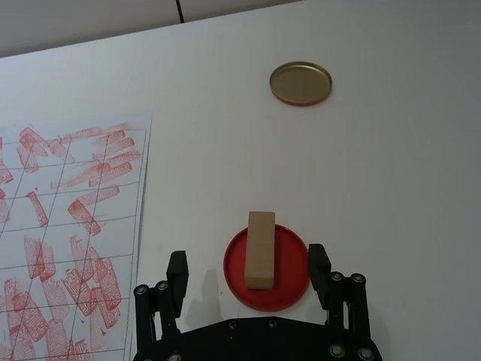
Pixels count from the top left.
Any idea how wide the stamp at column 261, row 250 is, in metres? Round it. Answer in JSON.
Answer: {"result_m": 0.02}
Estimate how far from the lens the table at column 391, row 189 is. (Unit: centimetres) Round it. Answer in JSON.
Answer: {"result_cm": 25}
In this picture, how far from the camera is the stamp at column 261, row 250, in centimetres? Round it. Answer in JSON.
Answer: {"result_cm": 19}
